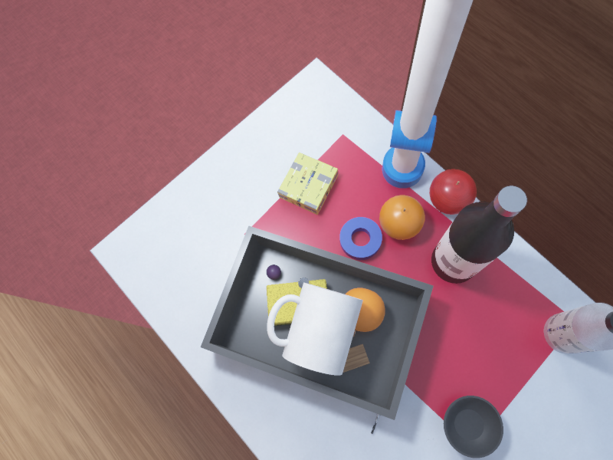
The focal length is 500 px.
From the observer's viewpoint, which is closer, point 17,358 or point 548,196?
point 17,358

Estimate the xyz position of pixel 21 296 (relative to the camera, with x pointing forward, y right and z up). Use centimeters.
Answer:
(171.1, -98.6, -22.9)

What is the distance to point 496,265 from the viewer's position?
815 mm

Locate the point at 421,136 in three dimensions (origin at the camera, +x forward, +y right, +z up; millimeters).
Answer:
(709, 164, 133)

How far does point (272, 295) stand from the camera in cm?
79.5

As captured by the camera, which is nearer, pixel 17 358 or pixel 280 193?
pixel 17 358

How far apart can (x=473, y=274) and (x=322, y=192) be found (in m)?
0.276

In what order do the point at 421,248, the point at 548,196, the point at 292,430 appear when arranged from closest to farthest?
1. the point at 292,430
2. the point at 421,248
3. the point at 548,196

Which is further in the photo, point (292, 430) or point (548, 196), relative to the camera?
point (548, 196)

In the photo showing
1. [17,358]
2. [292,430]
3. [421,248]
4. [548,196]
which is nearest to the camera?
[17,358]

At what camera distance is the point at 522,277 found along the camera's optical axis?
80.6 cm

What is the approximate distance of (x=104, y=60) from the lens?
1961mm

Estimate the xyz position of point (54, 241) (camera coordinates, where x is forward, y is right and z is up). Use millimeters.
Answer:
(1759, -897, -42)

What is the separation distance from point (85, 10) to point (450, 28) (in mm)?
2016

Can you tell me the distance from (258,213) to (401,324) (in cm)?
30.9

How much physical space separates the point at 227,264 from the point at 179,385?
0.534 meters

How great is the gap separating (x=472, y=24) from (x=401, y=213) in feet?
1.772

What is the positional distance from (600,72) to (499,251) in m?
0.498

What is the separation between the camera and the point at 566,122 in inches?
41.34

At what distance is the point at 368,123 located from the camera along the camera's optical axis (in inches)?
35.67

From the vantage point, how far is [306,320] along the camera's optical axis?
679mm

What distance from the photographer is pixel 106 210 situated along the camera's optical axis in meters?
1.777

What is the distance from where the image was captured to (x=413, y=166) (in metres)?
0.818
